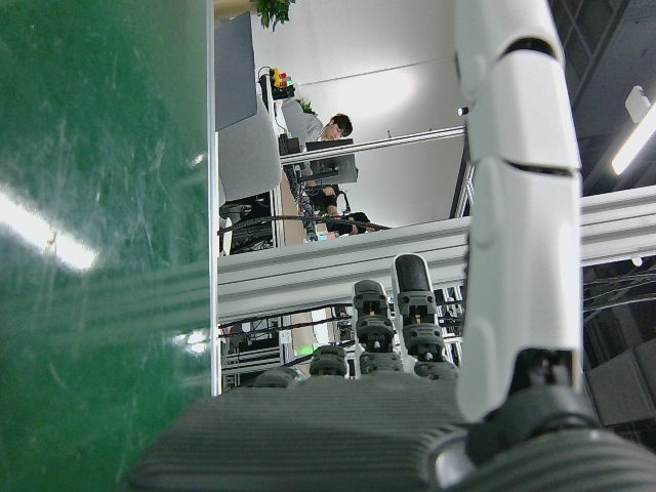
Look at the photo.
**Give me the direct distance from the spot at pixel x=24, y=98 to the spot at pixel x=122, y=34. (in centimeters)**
10.6 cm

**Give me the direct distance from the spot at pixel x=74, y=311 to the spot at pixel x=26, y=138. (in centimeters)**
5.6 cm

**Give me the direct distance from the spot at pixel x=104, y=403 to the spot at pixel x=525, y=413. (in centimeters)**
15.2 cm

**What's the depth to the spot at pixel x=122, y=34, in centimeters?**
23.3 cm

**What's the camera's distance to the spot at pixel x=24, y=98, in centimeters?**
14.6 cm

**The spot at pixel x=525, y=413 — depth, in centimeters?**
6.2 cm

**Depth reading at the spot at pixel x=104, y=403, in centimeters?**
16.7 cm

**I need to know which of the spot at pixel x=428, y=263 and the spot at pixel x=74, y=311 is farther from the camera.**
the spot at pixel x=428, y=263

